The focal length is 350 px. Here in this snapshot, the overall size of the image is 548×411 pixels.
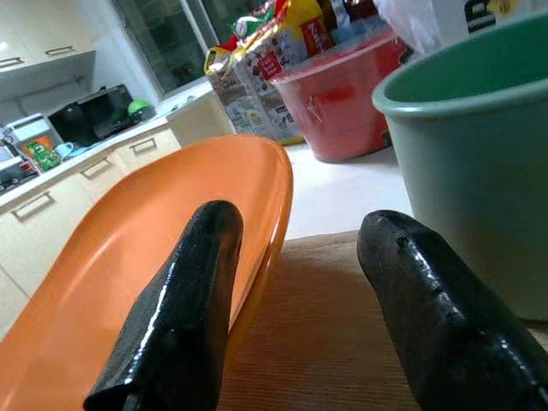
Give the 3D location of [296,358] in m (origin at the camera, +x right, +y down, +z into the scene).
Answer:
(0.009, 0.062, 0.135)

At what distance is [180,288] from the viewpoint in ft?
0.201

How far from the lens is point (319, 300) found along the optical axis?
157 millimetres

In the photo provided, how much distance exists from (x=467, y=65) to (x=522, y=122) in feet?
0.241

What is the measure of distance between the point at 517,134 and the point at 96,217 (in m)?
0.287

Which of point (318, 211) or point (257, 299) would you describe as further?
point (318, 211)

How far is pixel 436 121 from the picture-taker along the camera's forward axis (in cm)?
9.1

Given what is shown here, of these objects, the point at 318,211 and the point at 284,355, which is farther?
the point at 318,211

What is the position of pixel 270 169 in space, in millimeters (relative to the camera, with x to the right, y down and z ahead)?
(-2, -16, 176)

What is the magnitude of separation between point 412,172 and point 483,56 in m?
0.063

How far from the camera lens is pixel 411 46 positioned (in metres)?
0.238

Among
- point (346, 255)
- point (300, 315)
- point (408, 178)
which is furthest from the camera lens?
point (346, 255)

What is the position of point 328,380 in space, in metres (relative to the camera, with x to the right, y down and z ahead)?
(0.019, 0.063, 0.122)

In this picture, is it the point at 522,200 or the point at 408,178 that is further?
the point at 408,178

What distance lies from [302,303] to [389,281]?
83 millimetres

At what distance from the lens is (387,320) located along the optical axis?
8.8 cm

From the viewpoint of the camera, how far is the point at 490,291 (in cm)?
6.3

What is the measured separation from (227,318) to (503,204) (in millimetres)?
77

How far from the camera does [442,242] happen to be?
0.077 meters

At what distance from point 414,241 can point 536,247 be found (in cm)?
4.3

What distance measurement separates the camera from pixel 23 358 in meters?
0.220

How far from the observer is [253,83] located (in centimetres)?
38.9

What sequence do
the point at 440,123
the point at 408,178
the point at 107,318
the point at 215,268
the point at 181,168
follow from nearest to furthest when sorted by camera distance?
1. the point at 215,268
2. the point at 440,123
3. the point at 408,178
4. the point at 107,318
5. the point at 181,168
